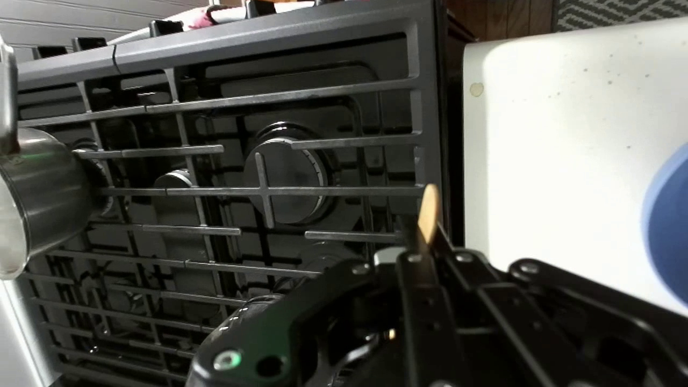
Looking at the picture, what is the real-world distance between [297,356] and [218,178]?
1.495 feet

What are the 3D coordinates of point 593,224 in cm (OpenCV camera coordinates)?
(23.1, 2.7, 36.9)

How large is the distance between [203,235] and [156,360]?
28.4 centimetres

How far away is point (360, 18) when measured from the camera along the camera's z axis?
35.6cm

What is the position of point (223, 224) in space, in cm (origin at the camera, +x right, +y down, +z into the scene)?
(-16.2, 3.7, 51.8)

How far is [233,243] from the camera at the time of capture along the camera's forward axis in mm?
526

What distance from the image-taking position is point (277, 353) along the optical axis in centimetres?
8.8

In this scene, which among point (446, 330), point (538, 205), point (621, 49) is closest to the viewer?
point (446, 330)

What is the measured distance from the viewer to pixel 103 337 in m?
0.682

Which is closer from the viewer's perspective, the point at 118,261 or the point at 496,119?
the point at 496,119

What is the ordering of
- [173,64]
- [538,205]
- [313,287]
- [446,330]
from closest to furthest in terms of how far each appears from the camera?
1. [446,330]
2. [313,287]
3. [538,205]
4. [173,64]

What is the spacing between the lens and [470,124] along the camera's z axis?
0.382 metres

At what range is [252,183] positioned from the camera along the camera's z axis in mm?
481

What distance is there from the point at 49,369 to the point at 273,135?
70.0 centimetres

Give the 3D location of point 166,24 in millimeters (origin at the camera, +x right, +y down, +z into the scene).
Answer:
(-210, -201, 460)

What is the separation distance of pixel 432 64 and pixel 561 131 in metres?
0.132

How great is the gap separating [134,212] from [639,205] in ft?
2.001

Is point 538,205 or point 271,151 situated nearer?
point 538,205

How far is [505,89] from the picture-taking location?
36.2cm

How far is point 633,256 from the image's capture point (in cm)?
36.5

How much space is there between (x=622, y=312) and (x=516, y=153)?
0.299 metres

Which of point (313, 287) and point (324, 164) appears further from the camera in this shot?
point (324, 164)

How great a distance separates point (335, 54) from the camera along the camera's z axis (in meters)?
0.402
